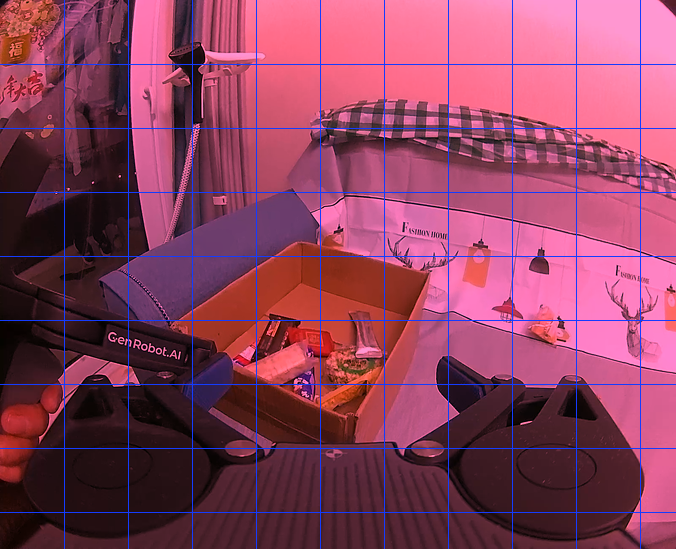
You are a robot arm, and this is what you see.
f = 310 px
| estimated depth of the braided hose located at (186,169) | 847 millimetres. |
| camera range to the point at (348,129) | 793 millimetres. |
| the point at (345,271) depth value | 634 millimetres. |
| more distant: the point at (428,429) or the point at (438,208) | The point at (438,208). |
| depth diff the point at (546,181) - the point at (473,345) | 89 millimetres. |
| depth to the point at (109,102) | 1015 millimetres. |
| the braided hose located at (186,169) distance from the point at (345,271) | 612 millimetres. |
